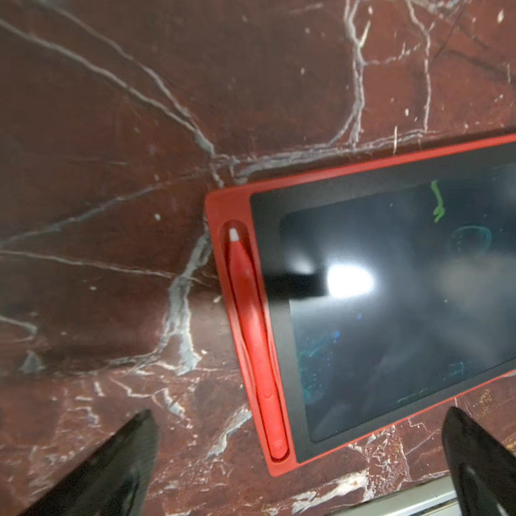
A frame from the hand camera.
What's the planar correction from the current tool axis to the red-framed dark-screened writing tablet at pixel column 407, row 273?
Go 5.1 cm right and 2.0 cm up.
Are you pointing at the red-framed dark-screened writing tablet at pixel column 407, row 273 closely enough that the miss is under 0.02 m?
no
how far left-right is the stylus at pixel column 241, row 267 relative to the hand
Probably 2.2 cm left.
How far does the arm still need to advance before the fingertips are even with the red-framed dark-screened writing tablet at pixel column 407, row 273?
Around 5.5 cm forward.
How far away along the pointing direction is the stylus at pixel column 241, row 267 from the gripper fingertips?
Close to 3.3 cm.
